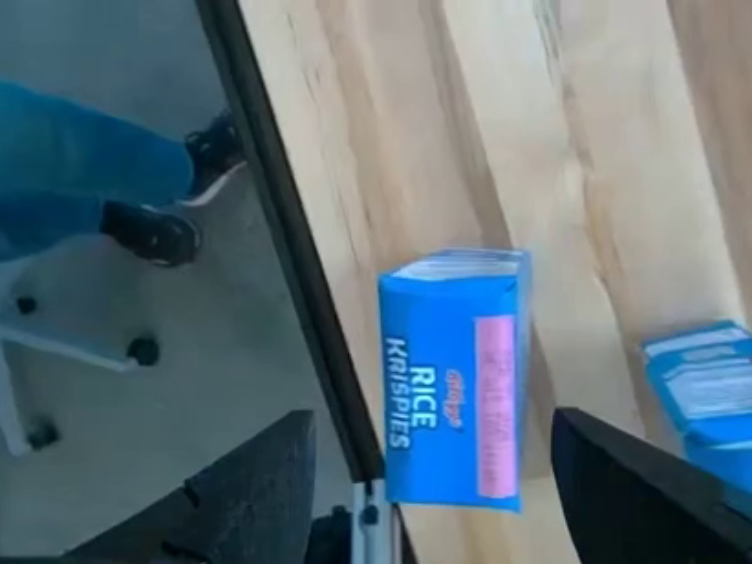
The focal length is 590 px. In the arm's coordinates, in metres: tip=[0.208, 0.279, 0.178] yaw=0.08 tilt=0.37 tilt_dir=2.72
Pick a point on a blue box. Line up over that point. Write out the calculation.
Blue box: at (456, 293)
Going straight down, the gripper lands at: (492, 359)
Offset right in the picture ≈ -0.011 m
Offset up in the picture ≈ 0.018 m
Picture right, in the arm's axes = (cos(yaw), sin(yaw)) = (cos(0.08), sin(0.08)) = (0.997, 0.080)
Picture up, in the arm's axes = (-sin(yaw), cos(yaw)) = (-0.080, 0.997)
Move = offset right × picture right + offset up × picture up = -0.011 × (0.997, 0.080) + 0.018 × (-0.080, 0.997) = (-0.012, 0.017) m
Goal = tip + move = (0.208, 0.279) + (-0.012, 0.017) = (0.196, 0.296) m
Distance to move = √((-0.012)² + 0.017²) = 0.021 m
Lined up already (within 0.02 m)? 0.021 ≥ 0.02, so no
